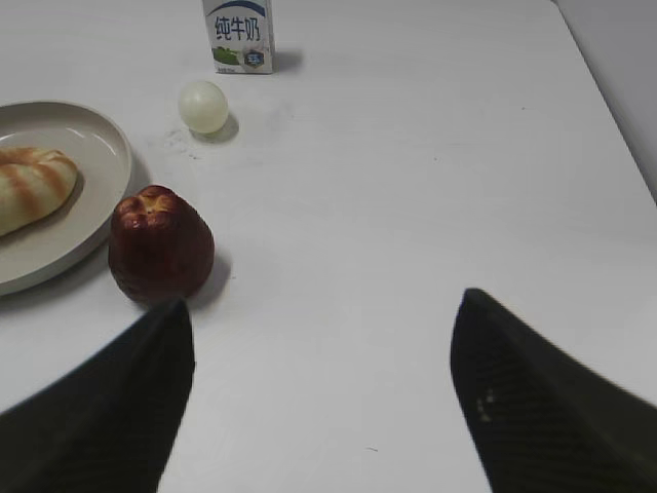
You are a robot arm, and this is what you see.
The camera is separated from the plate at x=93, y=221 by 443 mm.
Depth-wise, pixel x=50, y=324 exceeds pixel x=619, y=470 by 330 mm.
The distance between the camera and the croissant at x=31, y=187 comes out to 423 mm.
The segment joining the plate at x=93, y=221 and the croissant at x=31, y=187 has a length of 55 mm.
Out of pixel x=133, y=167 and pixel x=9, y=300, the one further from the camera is pixel x=133, y=167.
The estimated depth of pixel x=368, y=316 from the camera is 379 mm.
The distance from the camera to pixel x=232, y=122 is 532 mm.
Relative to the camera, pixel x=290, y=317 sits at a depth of 383 mm.
